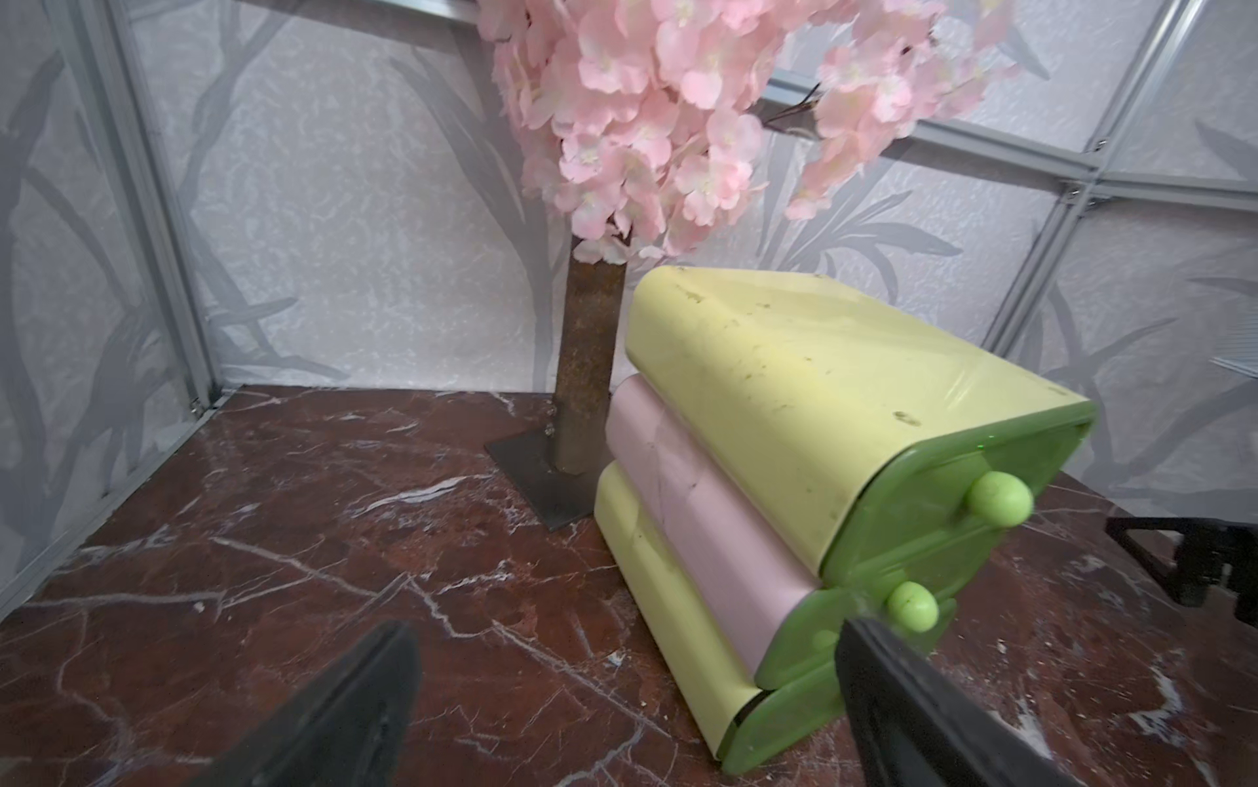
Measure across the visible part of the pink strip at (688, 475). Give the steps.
Real size ≈ 17.7 cm
Opposite edges: (628, 379), (781, 624)
Apparent size = √((781 − 628)² + (624 − 379)²) = 289 px
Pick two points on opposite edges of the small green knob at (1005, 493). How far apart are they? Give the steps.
Real size ≈ 2.2 cm
Opposite edges: (987, 521), (1016, 477)
Apparent size = √((1016 − 987)² + (521 − 477)²) = 53 px
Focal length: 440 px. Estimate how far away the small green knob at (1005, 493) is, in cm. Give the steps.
Depth = focal length × real size ÷ apparent size = 440 × 2.2 ÷ 53 = 18.3 cm
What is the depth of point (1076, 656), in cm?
37.6
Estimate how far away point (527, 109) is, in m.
0.268
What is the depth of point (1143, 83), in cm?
62.6
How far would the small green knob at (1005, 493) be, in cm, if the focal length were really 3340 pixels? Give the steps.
Depth = focal length × real size ÷ apparent size = 3340 × 2.2 ÷ 53 = 138.6 cm
